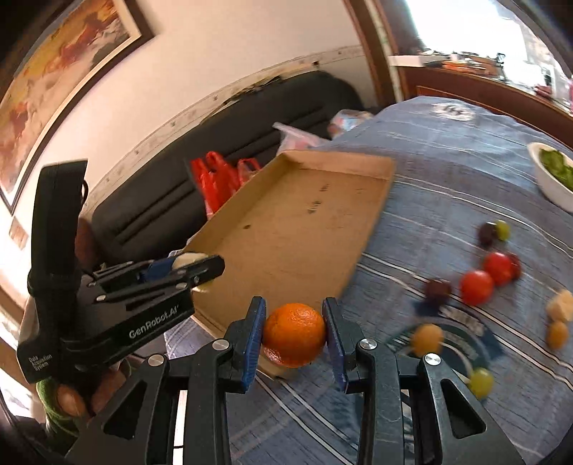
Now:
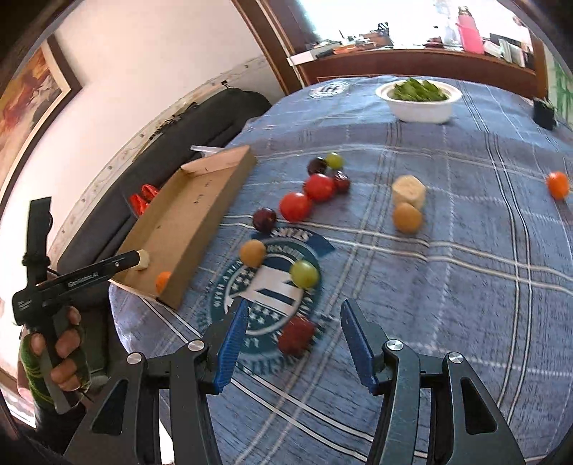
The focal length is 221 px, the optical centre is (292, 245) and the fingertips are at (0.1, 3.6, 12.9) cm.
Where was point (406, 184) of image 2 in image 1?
[566, 300]
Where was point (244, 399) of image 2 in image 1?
out of view
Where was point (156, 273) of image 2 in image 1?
[247, 299]
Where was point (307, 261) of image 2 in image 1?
[484, 366]
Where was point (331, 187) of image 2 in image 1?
[510, 273]
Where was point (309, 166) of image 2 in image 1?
[481, 230]
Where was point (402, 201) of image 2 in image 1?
[561, 319]
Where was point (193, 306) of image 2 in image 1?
[321, 384]
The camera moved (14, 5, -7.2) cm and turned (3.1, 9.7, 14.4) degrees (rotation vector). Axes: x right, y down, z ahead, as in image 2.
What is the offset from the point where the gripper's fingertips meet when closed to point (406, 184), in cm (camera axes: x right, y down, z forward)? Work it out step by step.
Same point in image 1: (566, 300)
Lens distortion: too large to triangulate
Depth by eye: about 18.3 cm
Right of the camera: about 10.8 cm
Down from the camera: about -5.8 cm
From the fingertips = (right, down, depth) - fingertips = (10.8, -5.8, 18.3) - (0.1, 3.6, 12.9) = (10.7, -9.4, 5.4) cm
Would the fingertips close on that exact spot? no
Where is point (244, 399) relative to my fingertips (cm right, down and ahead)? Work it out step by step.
Same point in image 1: out of view, so can't triangulate
Depth by eye: about 14.4 cm
Right of the camera: about -3.9 cm
Down from the camera: about 12.4 cm
From the fingertips = (right, down, depth) - fingertips = (-3.9, 12.4, 14.4) - (0.1, 3.6, 12.9) = (-4.0, 8.8, 1.5) cm
Would the fingertips close on that exact spot? no
